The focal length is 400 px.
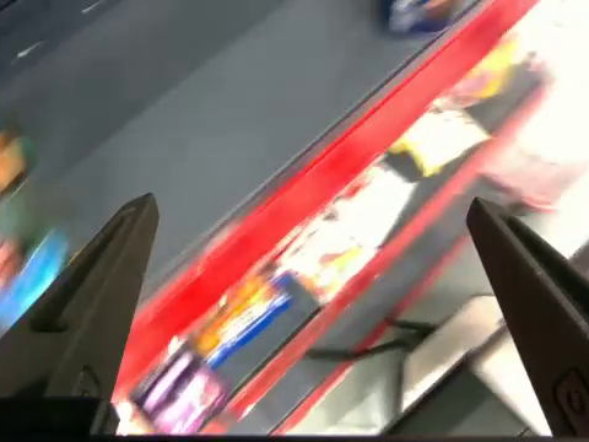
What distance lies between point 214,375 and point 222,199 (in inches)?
16.93

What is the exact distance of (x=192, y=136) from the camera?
332 millimetres

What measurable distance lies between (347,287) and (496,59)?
0.49 m

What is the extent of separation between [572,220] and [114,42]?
1.32 metres

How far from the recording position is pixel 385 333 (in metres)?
1.07

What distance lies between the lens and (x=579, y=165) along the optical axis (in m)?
1.24

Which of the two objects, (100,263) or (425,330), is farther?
(425,330)

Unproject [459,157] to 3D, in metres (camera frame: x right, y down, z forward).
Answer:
(0.304, -0.116, 0.750)

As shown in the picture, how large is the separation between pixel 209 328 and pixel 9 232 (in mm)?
479

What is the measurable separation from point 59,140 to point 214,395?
441 millimetres

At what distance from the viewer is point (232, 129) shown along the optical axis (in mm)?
328

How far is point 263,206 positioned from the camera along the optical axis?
0.948 feet

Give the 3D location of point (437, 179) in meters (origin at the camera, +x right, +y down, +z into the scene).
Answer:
(0.262, -0.075, 0.747)

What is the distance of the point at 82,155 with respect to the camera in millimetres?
342

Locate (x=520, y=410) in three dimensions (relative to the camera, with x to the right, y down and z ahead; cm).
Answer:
(17.6, 14.8, 31.4)

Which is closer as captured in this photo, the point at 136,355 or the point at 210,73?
the point at 136,355

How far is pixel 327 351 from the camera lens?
1033 millimetres

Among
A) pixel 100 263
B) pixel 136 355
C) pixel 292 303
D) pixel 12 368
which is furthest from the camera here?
pixel 292 303

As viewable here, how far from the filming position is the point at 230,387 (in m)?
0.63

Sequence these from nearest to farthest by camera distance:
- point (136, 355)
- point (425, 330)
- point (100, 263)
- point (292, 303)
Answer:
point (100, 263) < point (136, 355) < point (292, 303) < point (425, 330)

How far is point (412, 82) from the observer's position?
32.3 centimetres

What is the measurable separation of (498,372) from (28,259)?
346 millimetres

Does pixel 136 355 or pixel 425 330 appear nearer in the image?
pixel 136 355
